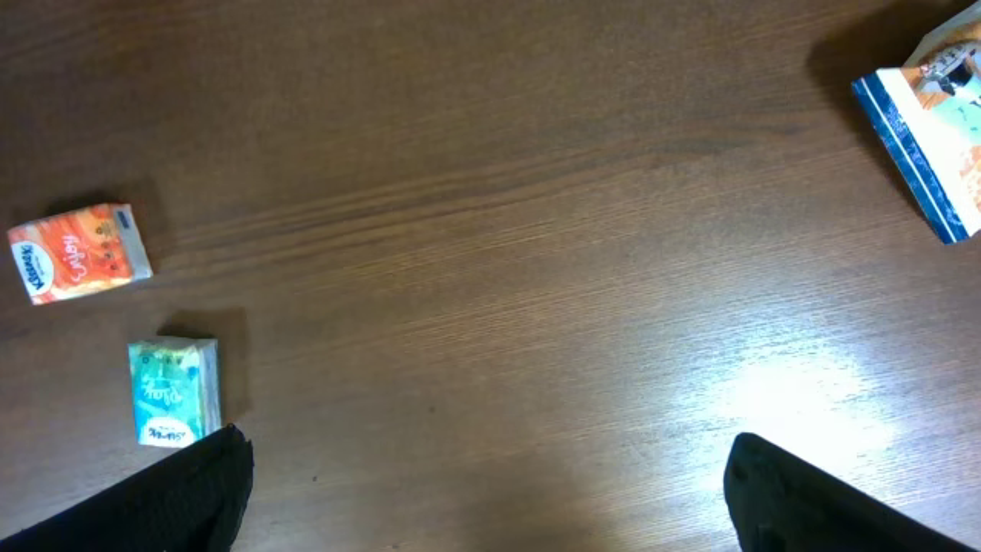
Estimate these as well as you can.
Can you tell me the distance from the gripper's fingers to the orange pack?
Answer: About 36.1cm straight-line.
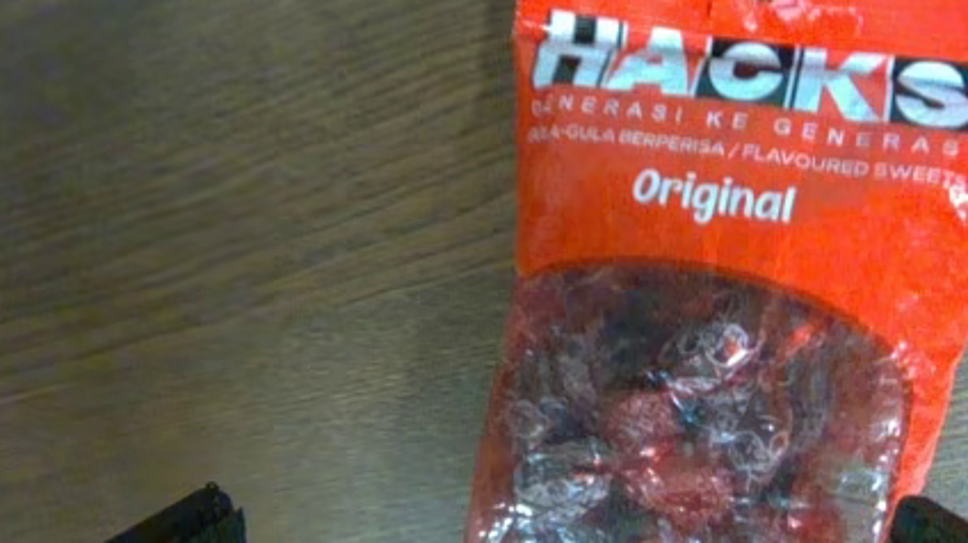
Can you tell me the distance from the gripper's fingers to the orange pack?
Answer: About 9.7cm straight-line.
